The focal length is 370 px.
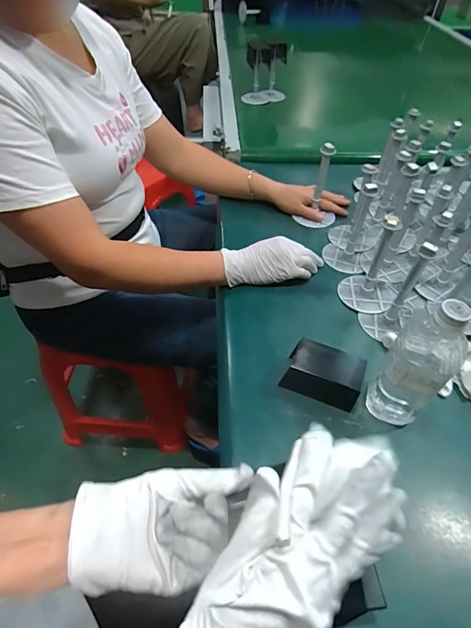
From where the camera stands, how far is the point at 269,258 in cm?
64.4

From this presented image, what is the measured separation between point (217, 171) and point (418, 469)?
2.318 feet

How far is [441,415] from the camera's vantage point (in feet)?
1.690

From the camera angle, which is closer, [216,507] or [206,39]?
[216,507]

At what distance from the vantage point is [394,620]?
36.4 centimetres

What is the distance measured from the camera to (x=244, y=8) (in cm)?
198.3

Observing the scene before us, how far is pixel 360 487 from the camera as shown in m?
0.264

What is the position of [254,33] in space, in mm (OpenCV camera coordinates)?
(111, -1621, 2145)

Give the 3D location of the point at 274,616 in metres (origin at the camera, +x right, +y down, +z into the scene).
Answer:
(0.025, 0.191, 0.234)

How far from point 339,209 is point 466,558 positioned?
66.0 cm

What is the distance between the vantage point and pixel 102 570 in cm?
26.3

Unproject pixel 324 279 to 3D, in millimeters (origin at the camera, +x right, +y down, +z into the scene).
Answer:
(165, -64, 687)

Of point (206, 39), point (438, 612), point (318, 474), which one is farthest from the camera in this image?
point (206, 39)

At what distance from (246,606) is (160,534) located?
80 mm

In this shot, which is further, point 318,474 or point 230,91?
point 230,91

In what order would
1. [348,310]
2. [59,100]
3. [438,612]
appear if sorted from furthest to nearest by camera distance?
[348,310] → [59,100] → [438,612]

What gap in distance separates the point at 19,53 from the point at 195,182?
0.441m

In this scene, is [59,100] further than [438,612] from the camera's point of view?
Yes

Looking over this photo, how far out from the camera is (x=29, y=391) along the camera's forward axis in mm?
1324

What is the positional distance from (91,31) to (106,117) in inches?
5.62

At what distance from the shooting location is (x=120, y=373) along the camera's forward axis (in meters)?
1.362

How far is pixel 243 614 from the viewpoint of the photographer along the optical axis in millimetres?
232

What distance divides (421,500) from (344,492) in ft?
0.814
